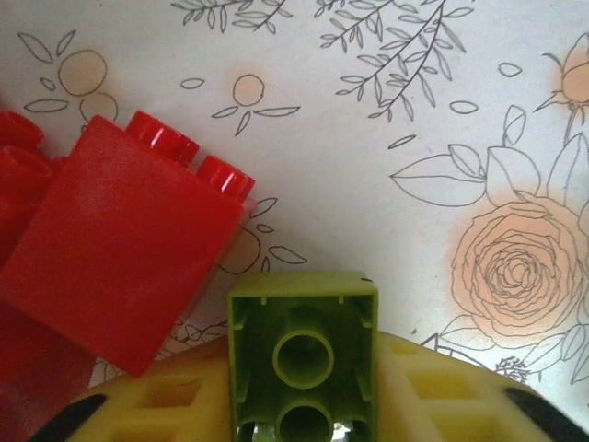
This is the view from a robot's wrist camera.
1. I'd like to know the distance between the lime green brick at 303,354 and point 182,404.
Straight-line distance, the lime green brick at 303,354 to point 182,404: 2.9 cm.
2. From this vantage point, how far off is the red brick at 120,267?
The red brick at 120,267 appears at a camera distance of 6.4 cm.
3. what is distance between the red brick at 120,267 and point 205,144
The distance of the red brick at 120,267 from point 205,144 is about 4.2 cm.
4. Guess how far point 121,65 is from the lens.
The distance between the lens and point 121,65 is 9.2 cm.
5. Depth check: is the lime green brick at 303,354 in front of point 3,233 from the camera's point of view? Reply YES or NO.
NO
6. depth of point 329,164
The z-distance from the camera to point 329,164 is 9.5 cm.
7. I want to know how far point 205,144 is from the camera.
The camera sees point 205,144 at a depth of 9.4 cm.
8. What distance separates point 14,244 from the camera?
Relative to the camera, point 14,244 sits at a depth of 6.5 cm.
